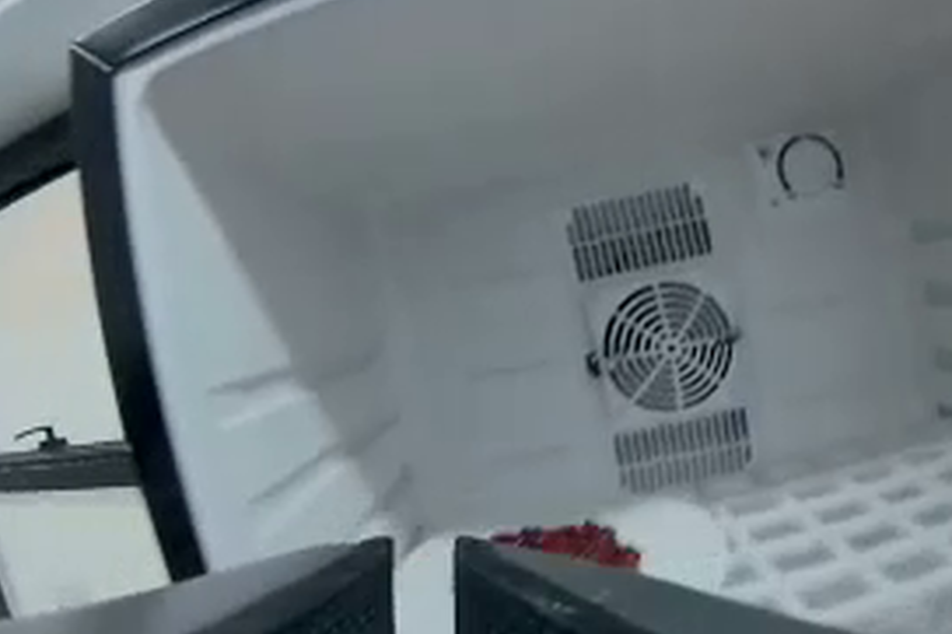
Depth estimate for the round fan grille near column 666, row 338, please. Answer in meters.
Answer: 0.311 meters
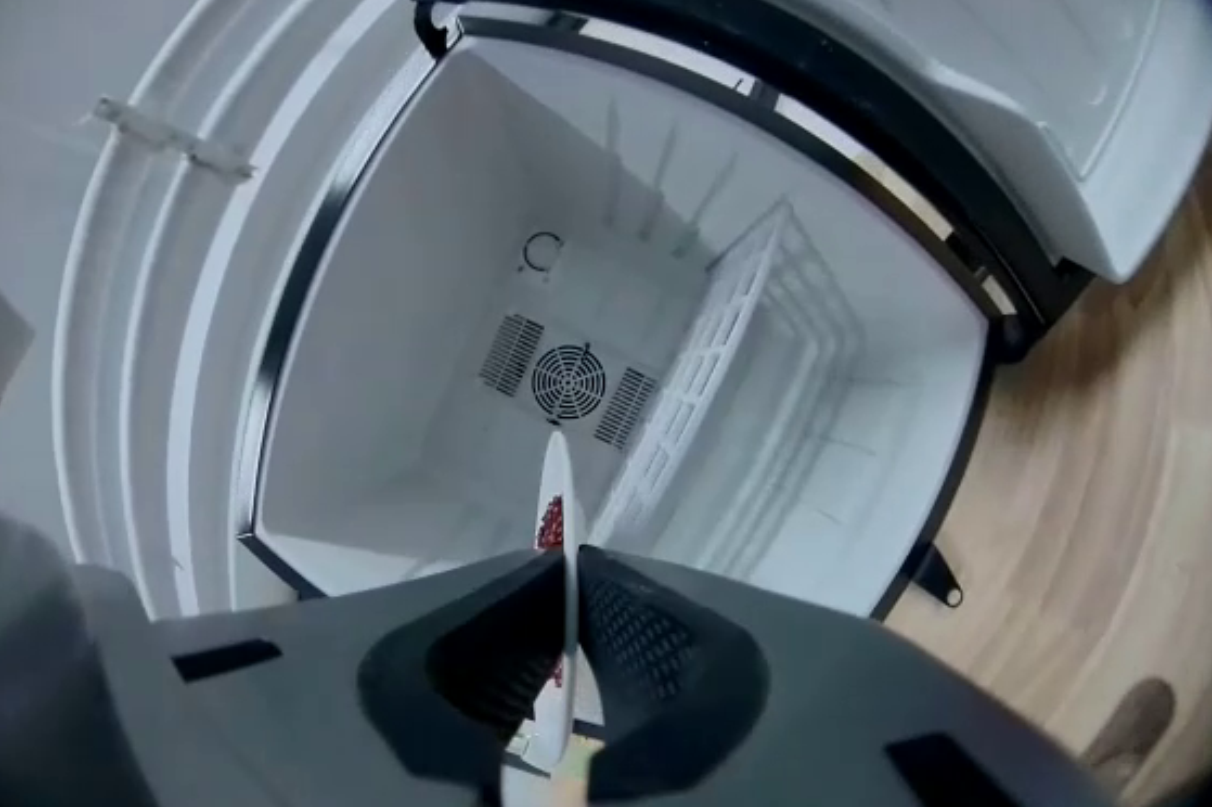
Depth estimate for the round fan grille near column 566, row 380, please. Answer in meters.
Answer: 0.360 meters
